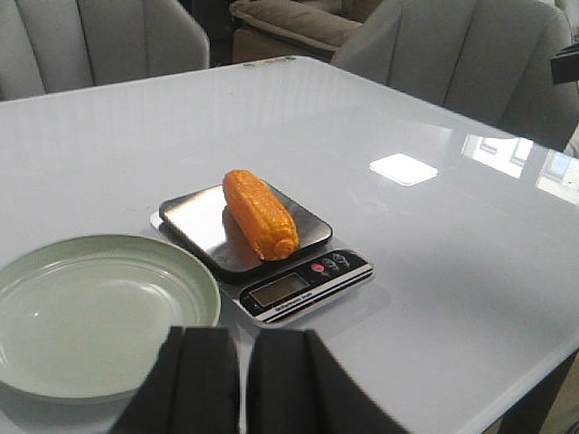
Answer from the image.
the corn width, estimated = 4.6 centimeters.
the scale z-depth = 47.8 centimeters.
